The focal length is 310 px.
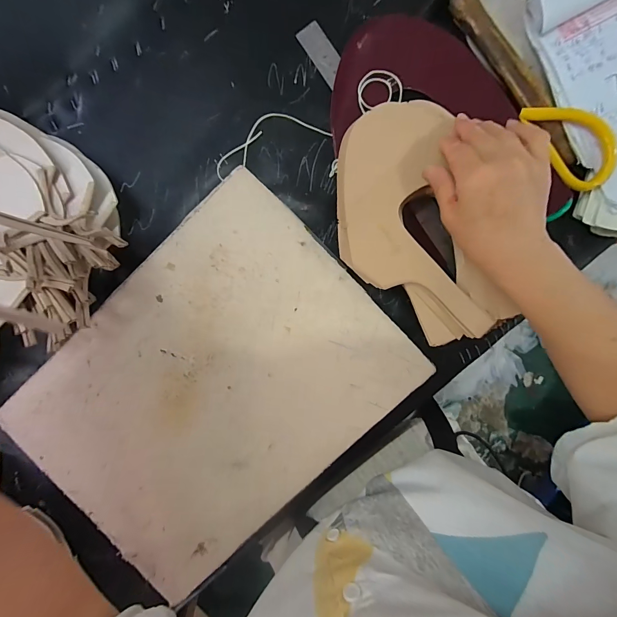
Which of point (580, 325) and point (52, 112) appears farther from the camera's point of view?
point (52, 112)

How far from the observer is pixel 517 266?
26.6 cm

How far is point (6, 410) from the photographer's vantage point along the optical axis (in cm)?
33.0

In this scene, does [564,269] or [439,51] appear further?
[439,51]

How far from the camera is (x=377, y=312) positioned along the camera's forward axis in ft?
1.072

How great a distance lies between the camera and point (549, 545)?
191 millimetres

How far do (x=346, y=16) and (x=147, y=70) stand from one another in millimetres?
231

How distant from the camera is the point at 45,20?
0.342m

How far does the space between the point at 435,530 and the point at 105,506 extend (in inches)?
13.58

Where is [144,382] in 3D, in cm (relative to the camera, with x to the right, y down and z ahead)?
(-18.0, 8.1, 32.9)

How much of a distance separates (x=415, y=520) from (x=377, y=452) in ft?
0.496

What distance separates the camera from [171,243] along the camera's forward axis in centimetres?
32.9

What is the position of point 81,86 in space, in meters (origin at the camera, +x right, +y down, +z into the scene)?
(-0.265, -0.257, 0.359)

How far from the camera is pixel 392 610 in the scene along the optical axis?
187 millimetres

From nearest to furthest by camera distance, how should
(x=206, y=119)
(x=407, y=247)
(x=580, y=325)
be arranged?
1. (x=580, y=325)
2. (x=407, y=247)
3. (x=206, y=119)

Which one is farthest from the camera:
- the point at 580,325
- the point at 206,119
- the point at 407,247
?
the point at 206,119

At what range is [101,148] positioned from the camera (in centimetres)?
35.8

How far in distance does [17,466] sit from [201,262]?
1.122 feet

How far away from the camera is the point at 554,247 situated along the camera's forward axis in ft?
0.875

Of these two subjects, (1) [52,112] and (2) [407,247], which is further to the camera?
(1) [52,112]

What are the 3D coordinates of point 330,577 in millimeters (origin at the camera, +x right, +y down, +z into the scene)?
(17, 212, 236)

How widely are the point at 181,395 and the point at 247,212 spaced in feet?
0.684

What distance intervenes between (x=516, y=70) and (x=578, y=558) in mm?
421
